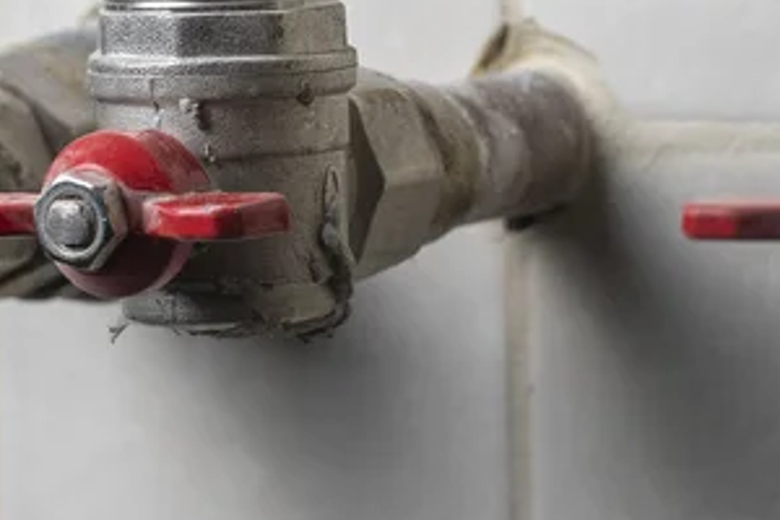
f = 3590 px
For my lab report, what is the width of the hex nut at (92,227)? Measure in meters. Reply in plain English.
The real-world width of the hex nut at (92,227) is close to 0.013 m.

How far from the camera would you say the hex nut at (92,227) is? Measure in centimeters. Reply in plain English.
Looking through the camera, the hex nut at (92,227) is about 49.9 cm away.

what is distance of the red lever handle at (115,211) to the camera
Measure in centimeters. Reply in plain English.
The z-distance from the camera to the red lever handle at (115,211) is 49.9 cm.

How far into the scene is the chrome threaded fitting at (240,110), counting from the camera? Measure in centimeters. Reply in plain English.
The range from the camera to the chrome threaded fitting at (240,110) is 52.3 cm.

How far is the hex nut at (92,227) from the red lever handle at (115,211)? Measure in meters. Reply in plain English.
The distance from the hex nut at (92,227) to the red lever handle at (115,211) is 0.004 m.

